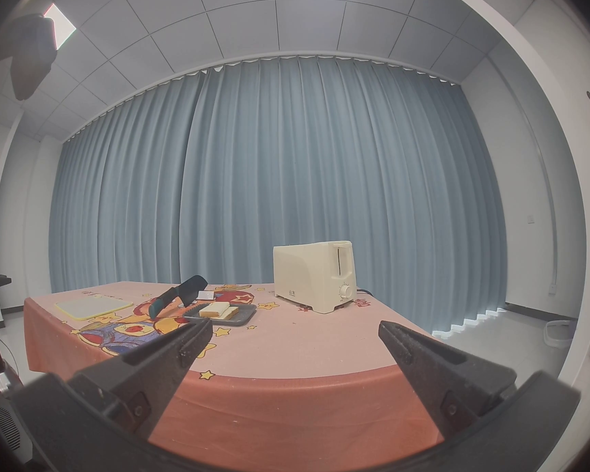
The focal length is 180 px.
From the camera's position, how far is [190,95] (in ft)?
4.395

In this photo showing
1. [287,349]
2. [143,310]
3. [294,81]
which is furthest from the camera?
[294,81]

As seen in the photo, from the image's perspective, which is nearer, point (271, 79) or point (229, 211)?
point (229, 211)

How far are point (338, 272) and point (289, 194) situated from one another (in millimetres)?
960

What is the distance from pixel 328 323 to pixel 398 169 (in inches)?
56.13

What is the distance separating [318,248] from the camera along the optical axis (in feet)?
1.312

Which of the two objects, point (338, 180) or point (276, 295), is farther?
point (338, 180)

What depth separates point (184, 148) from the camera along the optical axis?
1301mm

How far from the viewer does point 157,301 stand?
12.99 inches

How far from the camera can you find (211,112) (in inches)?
52.49

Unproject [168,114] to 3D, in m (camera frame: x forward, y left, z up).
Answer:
(1.347, 1.282, 1.223)

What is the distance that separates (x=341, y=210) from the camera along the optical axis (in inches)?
49.97

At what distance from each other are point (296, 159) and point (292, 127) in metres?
0.303

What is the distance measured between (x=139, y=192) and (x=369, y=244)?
203.3cm

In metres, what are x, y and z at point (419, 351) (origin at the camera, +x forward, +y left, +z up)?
(0.063, -0.057, -0.053)

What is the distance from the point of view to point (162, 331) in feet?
0.898

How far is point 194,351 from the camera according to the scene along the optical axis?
7.7cm

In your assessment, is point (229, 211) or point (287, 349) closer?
point (287, 349)

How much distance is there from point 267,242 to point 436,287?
1420 millimetres

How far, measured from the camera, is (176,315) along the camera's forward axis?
363mm

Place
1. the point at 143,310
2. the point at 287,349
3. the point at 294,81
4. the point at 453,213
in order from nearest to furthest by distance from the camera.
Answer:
the point at 287,349 → the point at 143,310 → the point at 453,213 → the point at 294,81

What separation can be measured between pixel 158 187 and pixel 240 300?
4.563 feet

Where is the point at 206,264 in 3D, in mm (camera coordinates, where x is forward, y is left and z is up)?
(1240, 659, -214)
